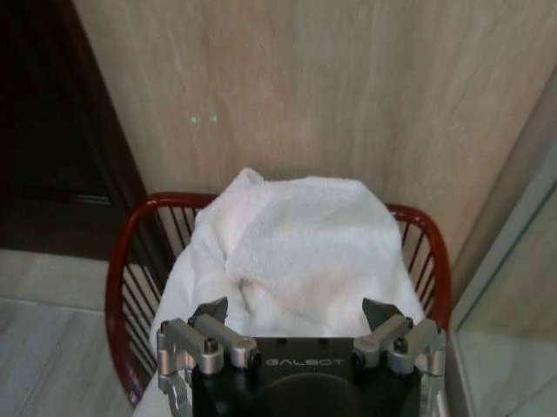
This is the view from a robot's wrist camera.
Quick one: depth of the surface at [437, 333]?
Answer: roughly 14.3 cm
For this image, is the surface at [501, 29] less than 10 cm away from the camera?
Answer: no
Camera distance of the surface at [351, 350]?
Answer: roughly 12.8 cm
What's the distance to the surface at [52, 160] from the camera position?
Answer: roughly 53.8 cm
Guess how far the surface at [270, 62] is from the lens.
Answer: roughly 26.4 cm
At what distance from the camera does the surface at [162, 89] appear?
Answer: roughly 29.7 cm
How far is the surface at [162, 89] located from the surface at [501, 29]?
Answer: roughly 31.4 cm
